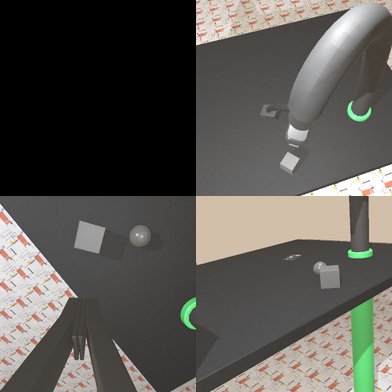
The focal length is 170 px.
measured distance the block near x=89, y=237 to the point at x=33, y=294 - 109.0 centimetres.
distance between the point at x=19, y=244 and the point at x=169, y=275 - 105.5 centimetres.
camera depth of the ball near x=140, y=236 - 34.2 centimetres.
the point at x=19, y=244 behind the block near x=89, y=237 (depth) - 84.0 centimetres.
3D distance between the ball near x=140, y=236 and the point at x=138, y=337 - 27.6 centimetres.
z offset the point at x=88, y=355 from the point at x=169, y=275 - 114.0 centimetres.
sensor-to-point at x=19, y=365 distance - 152.2 centimetres.
proximity winner the point at x=138, y=337 vs the point at x=48, y=217 - The point at x=48, y=217.
